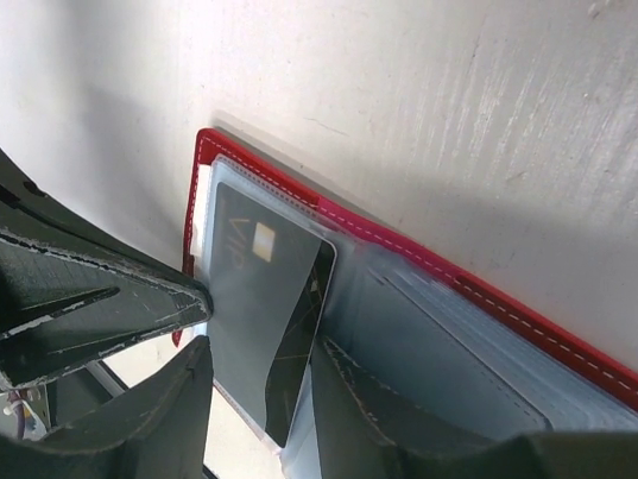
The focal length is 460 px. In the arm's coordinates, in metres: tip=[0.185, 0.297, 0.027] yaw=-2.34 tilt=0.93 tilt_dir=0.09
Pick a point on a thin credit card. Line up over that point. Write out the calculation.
Thin credit card: pixel (271, 266)
Spot straight below the gripper: (293, 332)
Gap right in the picture ≈ -0.011 m
Gap up in the picture ≈ 0.021 m
Picture right, in the arm's axes = (cos(yaw), sin(yaw)) = (cos(-2.34), sin(-2.34)) = (-0.696, -0.718)
Picture up, in the arm's axes = (-sin(yaw), cos(yaw)) = (0.718, -0.696)
Move = gap right × picture right + gap up × picture up = -0.011 × (-0.696, -0.718) + 0.021 × (0.718, -0.696) = (0.023, -0.007) m
Goal = tip + move = (0.185, 0.297) + (0.023, -0.007) = (0.208, 0.290) m
Length of the move = √(0.023² + (-0.007)²) = 0.024 m
Lined up to begin with (within 0.02 m)? 0.024 ≥ 0.02, so no
